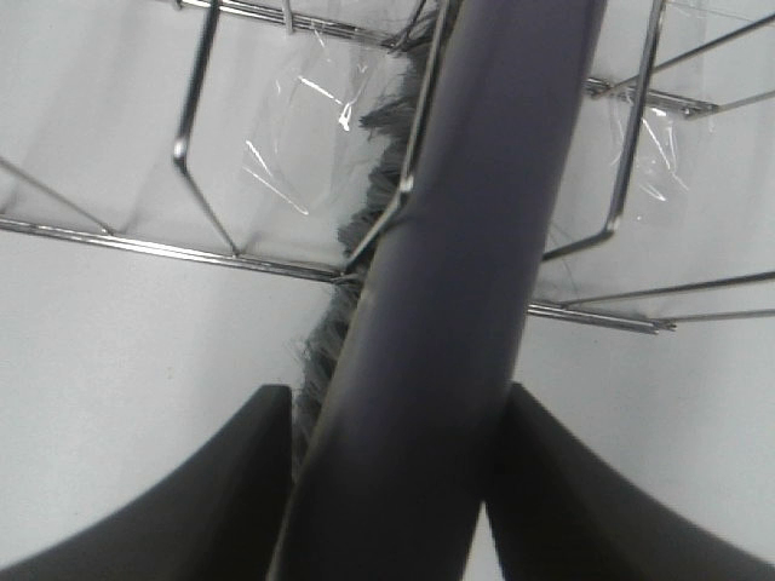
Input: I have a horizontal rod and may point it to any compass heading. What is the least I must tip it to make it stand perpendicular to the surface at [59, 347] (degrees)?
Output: 90
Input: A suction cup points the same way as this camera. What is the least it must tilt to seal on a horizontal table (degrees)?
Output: 8
